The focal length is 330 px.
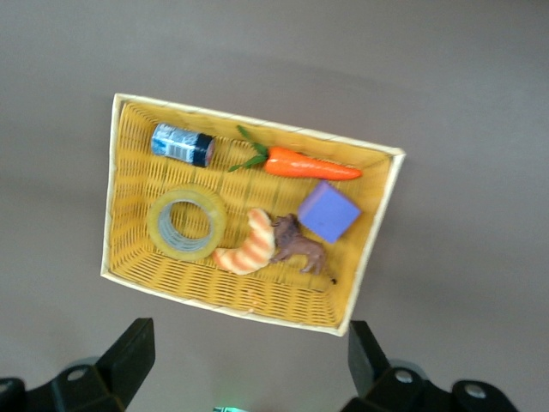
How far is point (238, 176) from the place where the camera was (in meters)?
0.516

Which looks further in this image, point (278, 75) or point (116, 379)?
point (278, 75)

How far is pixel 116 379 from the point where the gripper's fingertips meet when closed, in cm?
6.7

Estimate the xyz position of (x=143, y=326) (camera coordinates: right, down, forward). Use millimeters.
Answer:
(-56, 50, 138)

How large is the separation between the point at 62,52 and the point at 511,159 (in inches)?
26.96

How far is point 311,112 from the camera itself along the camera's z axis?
488mm

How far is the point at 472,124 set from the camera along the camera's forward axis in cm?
48.1

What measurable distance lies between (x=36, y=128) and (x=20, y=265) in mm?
246

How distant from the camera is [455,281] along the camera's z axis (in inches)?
21.41

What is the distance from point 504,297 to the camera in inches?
21.51

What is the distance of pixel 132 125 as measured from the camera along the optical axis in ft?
1.525

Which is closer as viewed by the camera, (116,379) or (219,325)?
(116,379)

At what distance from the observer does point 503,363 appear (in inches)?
22.75

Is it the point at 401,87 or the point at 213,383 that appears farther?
the point at 213,383

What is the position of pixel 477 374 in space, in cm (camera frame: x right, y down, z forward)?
(35.8, 29.8, 58.6)

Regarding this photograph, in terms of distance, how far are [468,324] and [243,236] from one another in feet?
1.355

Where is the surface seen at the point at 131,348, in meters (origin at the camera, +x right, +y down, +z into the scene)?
(-0.056, 0.054, 0.126)

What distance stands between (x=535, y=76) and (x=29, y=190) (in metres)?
0.789

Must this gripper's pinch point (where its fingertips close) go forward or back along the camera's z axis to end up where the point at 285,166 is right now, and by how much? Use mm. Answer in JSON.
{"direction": "forward", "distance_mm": 309}

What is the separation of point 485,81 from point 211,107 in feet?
1.298

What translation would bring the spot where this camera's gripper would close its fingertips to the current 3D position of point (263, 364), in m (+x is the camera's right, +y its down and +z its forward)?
(-0.013, 0.227, 0.440)

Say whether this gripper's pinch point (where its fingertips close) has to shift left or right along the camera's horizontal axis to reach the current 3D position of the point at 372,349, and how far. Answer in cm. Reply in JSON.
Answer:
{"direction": "right", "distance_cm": 4.6}

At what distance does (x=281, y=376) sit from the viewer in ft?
1.996

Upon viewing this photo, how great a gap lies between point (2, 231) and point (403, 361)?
73.1 centimetres

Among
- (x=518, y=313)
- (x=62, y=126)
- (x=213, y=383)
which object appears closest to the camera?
(x=62, y=126)

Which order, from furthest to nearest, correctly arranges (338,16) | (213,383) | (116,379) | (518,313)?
(213,383)
(518,313)
(338,16)
(116,379)

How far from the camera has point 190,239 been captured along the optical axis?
1.776 feet
